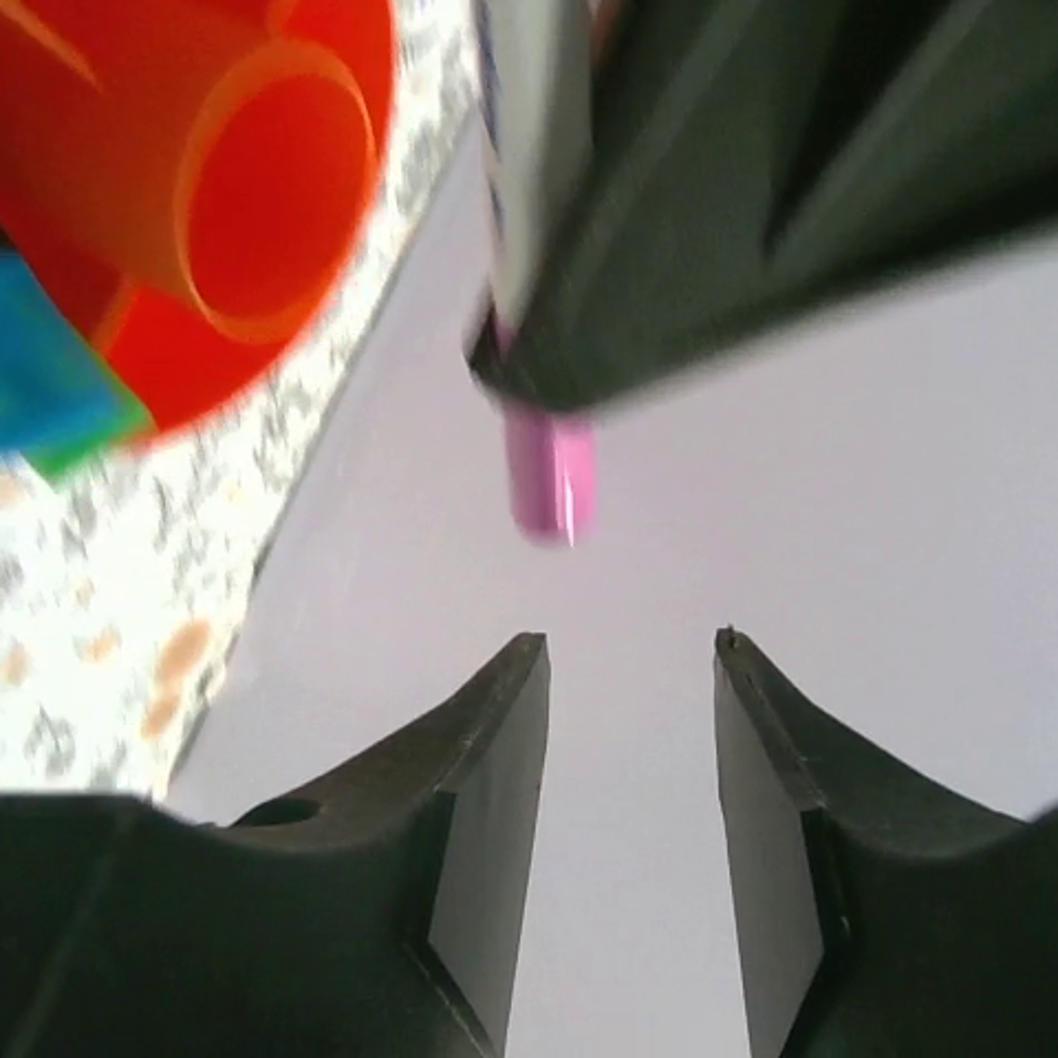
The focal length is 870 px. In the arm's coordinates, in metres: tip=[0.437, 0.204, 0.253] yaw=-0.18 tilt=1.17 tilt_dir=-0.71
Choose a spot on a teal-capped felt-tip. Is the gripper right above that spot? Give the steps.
Teal-capped felt-tip: pixel (16, 373)
Where the gripper would land: (52, 358)
Error right in the image ≈ -0.006 m
Error up in the image ≈ 0.003 m
Image right, in the arm's axes = (cos(yaw), sin(yaw)) = (cos(-0.18), sin(-0.18)) = (0.984, -0.179)
Image up, in the arm's axes = (-sin(yaw), cos(yaw)) = (0.179, 0.984)
Move = error right * image right + error up * image up = -0.006 * (0.984, -0.179) + 0.003 * (0.179, 0.984) = (-0.005, 0.004) m
Target = tip + move = (0.437, 0.204) + (-0.005, 0.004) = (0.432, 0.208) m
Distance to move = sqrt((-0.005)^2 + 0.004^2) = 0.006 m
Lined up (within 0.02 m)? 0.006 < 0.02, so yes
